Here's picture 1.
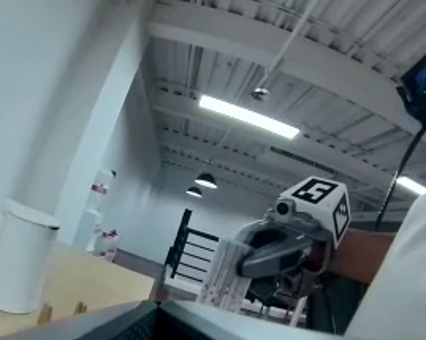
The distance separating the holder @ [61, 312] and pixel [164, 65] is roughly 3.060 m.
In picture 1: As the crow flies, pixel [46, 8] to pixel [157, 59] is 2.054 m.
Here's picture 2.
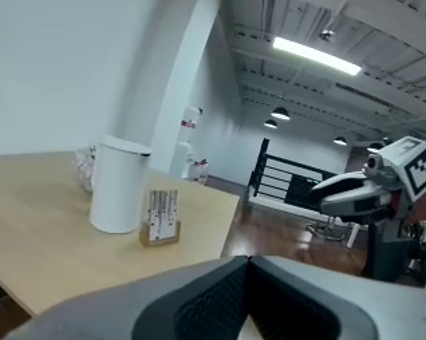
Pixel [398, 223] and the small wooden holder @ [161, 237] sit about 0.505 m from each other.
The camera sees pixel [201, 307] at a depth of 0.073 m.
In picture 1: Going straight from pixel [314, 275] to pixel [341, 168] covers 4.144 m.
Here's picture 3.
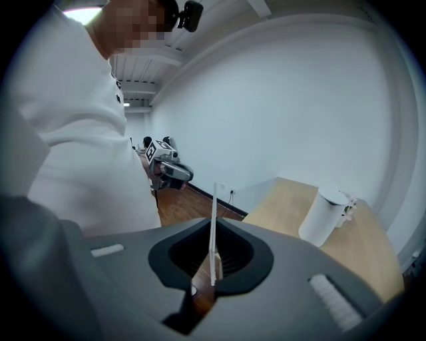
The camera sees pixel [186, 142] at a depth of 2.103 m.
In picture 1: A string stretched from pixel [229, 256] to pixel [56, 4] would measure 1.457 m.
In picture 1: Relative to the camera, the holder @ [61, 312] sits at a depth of 0.448 m.
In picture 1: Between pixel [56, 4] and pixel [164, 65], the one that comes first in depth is pixel [56, 4].
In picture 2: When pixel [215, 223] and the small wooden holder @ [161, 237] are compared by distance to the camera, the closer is the small wooden holder @ [161, 237].
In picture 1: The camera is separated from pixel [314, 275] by 0.337 m.
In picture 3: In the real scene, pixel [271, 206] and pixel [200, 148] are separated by 1.505 m, point to point.
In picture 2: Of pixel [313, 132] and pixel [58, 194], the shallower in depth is pixel [58, 194].
